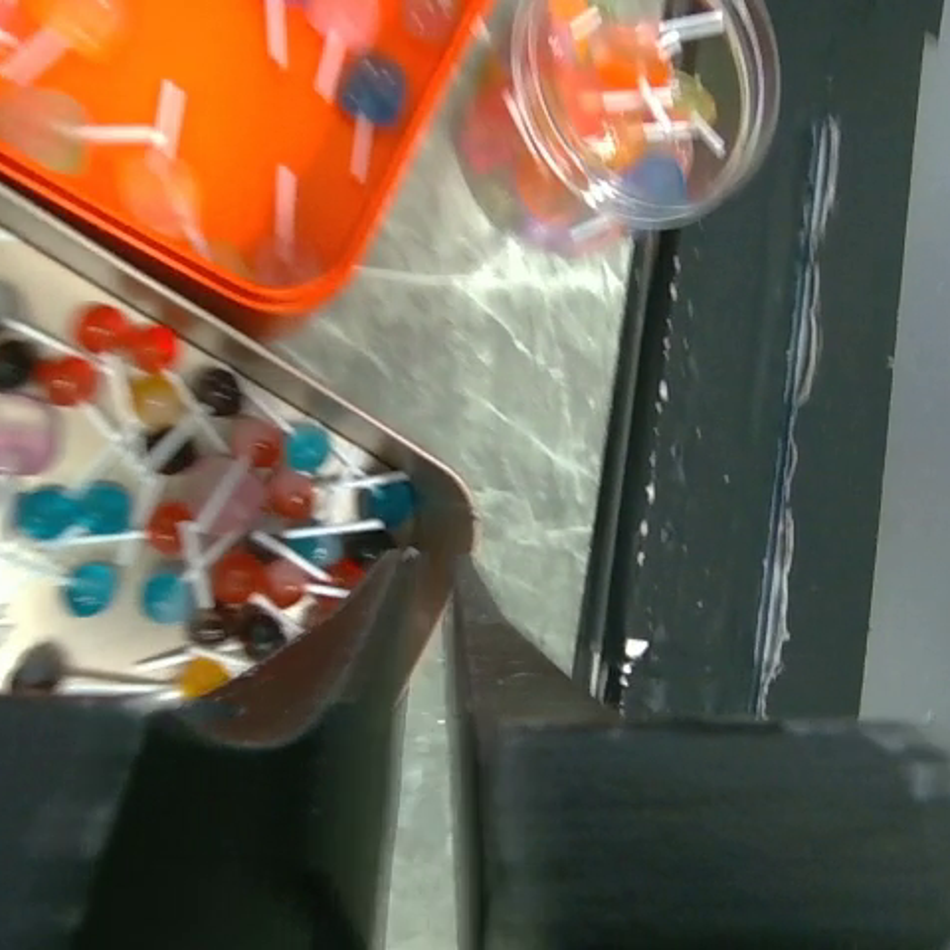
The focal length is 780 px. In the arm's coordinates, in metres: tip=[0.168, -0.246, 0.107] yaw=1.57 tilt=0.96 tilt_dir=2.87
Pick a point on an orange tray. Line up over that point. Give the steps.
Orange tray: pixel (256, 117)
Where the gripper would land: (333, 545)
Offset right in the image ≈ -0.025 m
Offset up in the image ≈ 0.128 m
Image right, in the arm's axes = (cos(yaw), sin(yaw)) = (cos(1.57), sin(1.57)) = (0.001, 1.000)
Image up, in the arm's axes = (-sin(yaw), cos(yaw)) = (-1.000, 0.001)
Move = offset right × image right + offset up × image up = -0.025 × (0.001, 1.000) + 0.128 × (-1.000, 0.001) = (-0.128, -0.025) m
Target = tip + move = (0.168, -0.246) + (-0.128, -0.025) = (0.040, -0.271) m
Length of the move = √((-0.128)² + (-0.025)²) = 0.130 m
Lined up already (within 0.02 m)? 0.130 ≥ 0.02, so no
